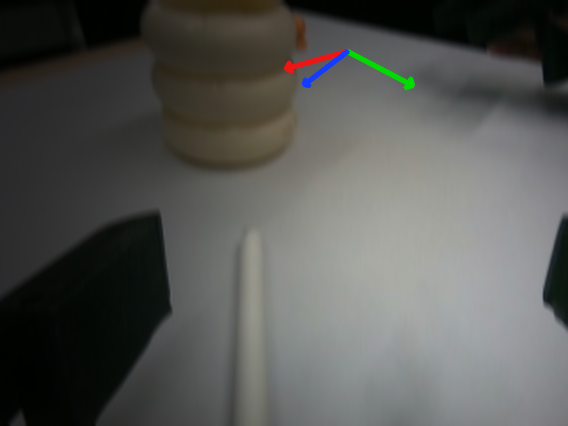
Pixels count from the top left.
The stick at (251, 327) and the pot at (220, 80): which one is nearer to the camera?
stick
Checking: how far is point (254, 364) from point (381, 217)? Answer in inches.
5.1
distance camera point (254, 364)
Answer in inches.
6.2
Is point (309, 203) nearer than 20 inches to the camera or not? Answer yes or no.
Yes
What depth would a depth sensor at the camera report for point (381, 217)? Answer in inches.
9.7
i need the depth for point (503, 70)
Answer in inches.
18.6
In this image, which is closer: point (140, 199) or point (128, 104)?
point (140, 199)
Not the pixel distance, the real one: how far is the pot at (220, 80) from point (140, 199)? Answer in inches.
3.6
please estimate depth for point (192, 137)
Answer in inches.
10.7
